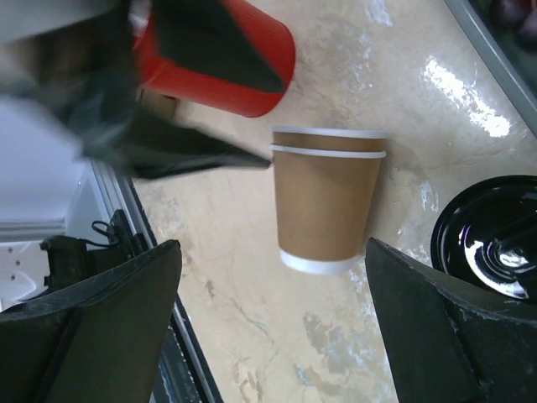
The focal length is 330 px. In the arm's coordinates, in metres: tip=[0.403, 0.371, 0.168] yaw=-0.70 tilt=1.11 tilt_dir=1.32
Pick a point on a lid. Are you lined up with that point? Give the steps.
Lid: at (483, 243)
Going straight down, the gripper lands at: (397, 238)
Gap right in the image ≈ 0.064 m
Gap up in the image ≈ -0.001 m
Image right, in the arm's axes = (cos(yaw), sin(yaw)) = (cos(-0.70), sin(-0.70)) = (0.765, -0.644)
Image up, in the arm's axes = (-sin(yaw), cos(yaw)) = (0.644, 0.765)
Move = gap right × image right + gap up × image up = 0.064 × (0.765, -0.644) + (-0.001) × (0.644, 0.765) = (0.048, -0.042) m
New position = tip + move = (0.403, 0.371) + (0.048, -0.042) = (0.451, 0.329) m
Length of the move = √(0.048² + (-0.042)²) = 0.064 m
Lined up (within 0.02 m)? 0.064 ≥ 0.02, so no
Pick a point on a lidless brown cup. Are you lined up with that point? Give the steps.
Lidless brown cup: at (325, 186)
Going straight down, the gripper lands at: (397, 238)
Gap right in the image ≈ -0.022 m
Gap up in the image ≈ 0.036 m
Image right, in the arm's axes = (cos(yaw), sin(yaw)) = (cos(-0.70), sin(-0.70)) = (0.765, -0.644)
Image up, in the arm's axes = (-sin(yaw), cos(yaw)) = (0.644, 0.765)
Move = gap right × image right + gap up × image up = -0.022 × (0.765, -0.644) + 0.036 × (0.644, 0.765) = (0.006, 0.042) m
New position = tip + move = (0.403, 0.371) + (0.006, 0.042) = (0.409, 0.413) m
Length of the move = √(0.006² + 0.042²) = 0.042 m
Lined up (within 0.02 m)? 0.042 ≥ 0.02, so no
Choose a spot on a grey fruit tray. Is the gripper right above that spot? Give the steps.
Grey fruit tray: at (512, 65)
Going straight down, the gripper lands at: (397, 238)
Gap right in the image ≈ 0.086 m
Gap up in the image ≈ 0.088 m
Image right, in the arm's axes = (cos(yaw), sin(yaw)) = (cos(-0.70), sin(-0.70)) = (0.765, -0.644)
Image up, in the arm's axes = (-sin(yaw), cos(yaw)) = (0.644, 0.765)
Move = gap right × image right + gap up × image up = 0.086 × (0.765, -0.644) + 0.088 × (0.644, 0.765) = (0.122, 0.012) m
New position = tip + move = (0.403, 0.371) + (0.122, 0.012) = (0.525, 0.383) m
Length of the move = √(0.122² + 0.012²) = 0.123 m
Lined up (within 0.02 m)? 0.123 ≥ 0.02, so no
